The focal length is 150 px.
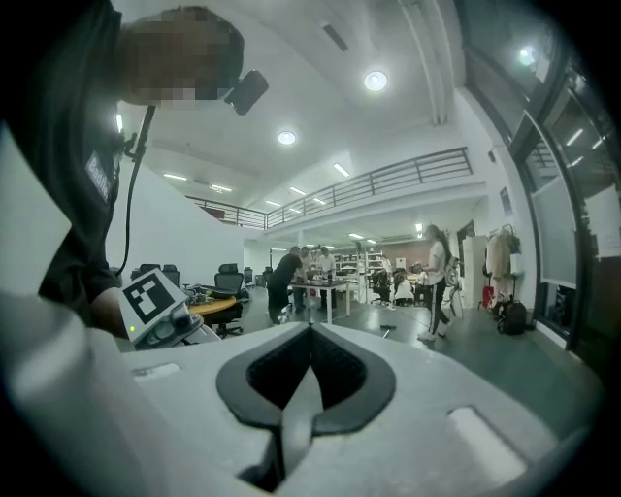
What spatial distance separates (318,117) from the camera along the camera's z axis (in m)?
3.491

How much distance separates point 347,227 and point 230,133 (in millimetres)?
5105

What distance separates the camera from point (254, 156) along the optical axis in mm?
4951

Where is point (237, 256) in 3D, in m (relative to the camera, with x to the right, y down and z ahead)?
(-2.228, 0.259, 4.047)

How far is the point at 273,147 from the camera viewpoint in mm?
4558

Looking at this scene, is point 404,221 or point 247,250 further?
point 247,250

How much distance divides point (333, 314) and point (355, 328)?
2.502ft

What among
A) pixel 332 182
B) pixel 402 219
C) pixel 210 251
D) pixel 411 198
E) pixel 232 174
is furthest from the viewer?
pixel 332 182

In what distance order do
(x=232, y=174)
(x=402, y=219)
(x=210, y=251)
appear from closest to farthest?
(x=210, y=251)
(x=402, y=219)
(x=232, y=174)

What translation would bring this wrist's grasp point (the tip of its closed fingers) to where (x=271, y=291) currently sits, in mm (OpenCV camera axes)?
(-673, 671, 2205)

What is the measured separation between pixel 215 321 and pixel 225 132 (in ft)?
17.820

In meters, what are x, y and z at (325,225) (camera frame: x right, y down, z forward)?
(0.412, -0.696, 4.485)

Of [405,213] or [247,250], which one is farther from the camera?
[247,250]

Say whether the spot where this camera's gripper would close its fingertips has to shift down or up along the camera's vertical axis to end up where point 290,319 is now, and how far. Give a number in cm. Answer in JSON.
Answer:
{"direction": "down", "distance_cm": 135.9}

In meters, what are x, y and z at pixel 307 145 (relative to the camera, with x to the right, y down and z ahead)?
(-0.185, -3.679, 4.577)

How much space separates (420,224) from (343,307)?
12.334ft

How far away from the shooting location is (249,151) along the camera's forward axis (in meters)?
4.666

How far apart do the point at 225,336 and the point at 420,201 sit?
4425mm

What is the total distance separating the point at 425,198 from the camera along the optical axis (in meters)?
2.660

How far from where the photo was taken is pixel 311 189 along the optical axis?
752.2 centimetres

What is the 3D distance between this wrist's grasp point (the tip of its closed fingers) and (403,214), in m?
4.171

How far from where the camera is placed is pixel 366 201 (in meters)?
3.483

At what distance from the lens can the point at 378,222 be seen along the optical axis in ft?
13.913

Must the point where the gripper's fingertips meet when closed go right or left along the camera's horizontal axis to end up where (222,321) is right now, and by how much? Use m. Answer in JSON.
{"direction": "left", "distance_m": 1.180}

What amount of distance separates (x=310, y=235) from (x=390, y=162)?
374.5cm

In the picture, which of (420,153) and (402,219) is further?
(402,219)

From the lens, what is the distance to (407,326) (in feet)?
6.366
